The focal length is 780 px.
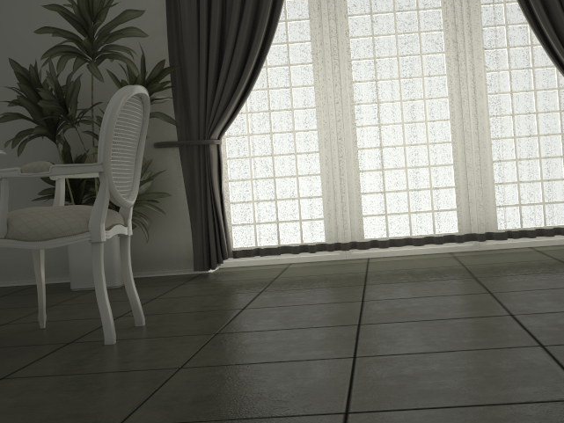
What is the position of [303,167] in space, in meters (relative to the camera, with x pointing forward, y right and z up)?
(5.59, 0.15, 0.32)

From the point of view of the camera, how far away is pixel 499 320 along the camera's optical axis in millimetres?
2999

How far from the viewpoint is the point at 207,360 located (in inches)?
108

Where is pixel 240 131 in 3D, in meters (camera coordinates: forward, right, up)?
(5.61, -0.30, 0.58)

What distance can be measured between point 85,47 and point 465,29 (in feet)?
8.50

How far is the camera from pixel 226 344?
300 centimetres

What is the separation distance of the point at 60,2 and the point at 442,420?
4.89 metres

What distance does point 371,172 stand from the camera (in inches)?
219

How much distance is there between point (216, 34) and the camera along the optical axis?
5.40 metres

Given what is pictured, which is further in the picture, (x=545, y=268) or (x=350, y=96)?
(x=350, y=96)

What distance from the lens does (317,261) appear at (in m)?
5.88

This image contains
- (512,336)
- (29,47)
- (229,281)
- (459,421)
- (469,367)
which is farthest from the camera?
(29,47)

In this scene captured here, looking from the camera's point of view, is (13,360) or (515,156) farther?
(515,156)

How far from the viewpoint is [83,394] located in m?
2.42

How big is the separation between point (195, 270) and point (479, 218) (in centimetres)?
203

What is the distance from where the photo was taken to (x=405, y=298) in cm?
375

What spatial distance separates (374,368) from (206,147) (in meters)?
3.21

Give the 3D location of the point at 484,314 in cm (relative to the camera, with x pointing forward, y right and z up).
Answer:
(316, 83, -42)

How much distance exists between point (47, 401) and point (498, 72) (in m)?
3.99

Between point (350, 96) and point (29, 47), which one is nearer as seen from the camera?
point (350, 96)

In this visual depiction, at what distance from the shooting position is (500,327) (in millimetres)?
2864

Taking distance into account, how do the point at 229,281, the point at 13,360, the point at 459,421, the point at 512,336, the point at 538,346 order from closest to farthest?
the point at 459,421 < the point at 538,346 < the point at 512,336 < the point at 13,360 < the point at 229,281

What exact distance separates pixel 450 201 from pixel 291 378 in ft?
11.1
